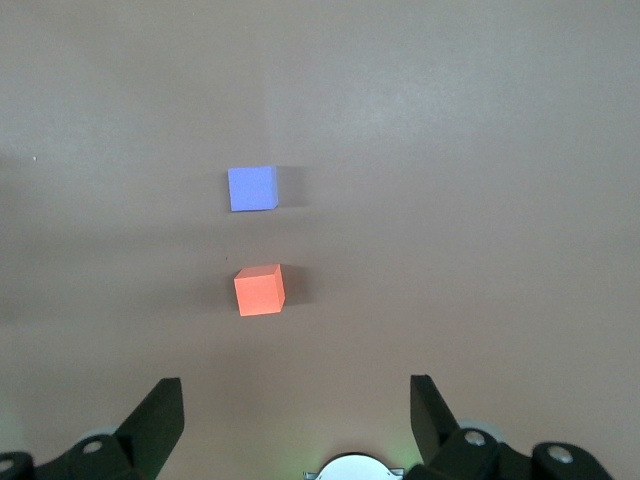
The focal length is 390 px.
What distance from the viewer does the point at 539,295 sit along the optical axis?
62.8 cm

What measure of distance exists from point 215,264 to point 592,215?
0.602m

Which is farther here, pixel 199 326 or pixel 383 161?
pixel 199 326

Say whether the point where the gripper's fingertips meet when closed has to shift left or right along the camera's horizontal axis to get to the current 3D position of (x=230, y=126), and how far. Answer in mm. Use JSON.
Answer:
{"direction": "left", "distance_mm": 129}

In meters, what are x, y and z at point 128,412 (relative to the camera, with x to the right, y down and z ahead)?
(-0.359, 0.316, 0.710)

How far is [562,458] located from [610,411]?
771 mm

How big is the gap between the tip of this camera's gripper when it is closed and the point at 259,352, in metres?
0.534

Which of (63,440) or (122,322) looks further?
(63,440)

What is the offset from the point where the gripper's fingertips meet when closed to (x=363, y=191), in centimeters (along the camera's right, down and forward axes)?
(7.4, -13.7, 43.6)

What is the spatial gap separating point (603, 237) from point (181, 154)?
67.2cm

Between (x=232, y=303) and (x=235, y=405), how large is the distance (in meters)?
0.198

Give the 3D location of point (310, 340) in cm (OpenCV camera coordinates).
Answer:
(-2.1, 16.9, 66.3)

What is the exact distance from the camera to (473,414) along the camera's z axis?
68.3 centimetres

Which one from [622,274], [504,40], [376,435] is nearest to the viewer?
[504,40]

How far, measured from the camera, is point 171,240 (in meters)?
0.631

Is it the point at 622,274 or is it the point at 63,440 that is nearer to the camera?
the point at 622,274

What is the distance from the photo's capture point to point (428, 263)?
622mm

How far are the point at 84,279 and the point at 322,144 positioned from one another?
0.461 meters

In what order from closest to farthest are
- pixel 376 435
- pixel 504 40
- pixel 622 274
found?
pixel 504 40, pixel 622 274, pixel 376 435

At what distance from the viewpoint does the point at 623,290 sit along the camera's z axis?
2.035 ft

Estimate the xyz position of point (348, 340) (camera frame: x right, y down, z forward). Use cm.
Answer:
(4.4, 16.9, 66.0)

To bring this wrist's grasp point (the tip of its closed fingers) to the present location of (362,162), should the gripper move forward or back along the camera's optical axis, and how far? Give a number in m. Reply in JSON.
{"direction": "forward", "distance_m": 0.426}

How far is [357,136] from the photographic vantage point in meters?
0.581

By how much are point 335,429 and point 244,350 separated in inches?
8.77

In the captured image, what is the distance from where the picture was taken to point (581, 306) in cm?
62.9

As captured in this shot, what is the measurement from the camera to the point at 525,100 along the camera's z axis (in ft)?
1.839

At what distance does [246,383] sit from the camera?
27.03 inches
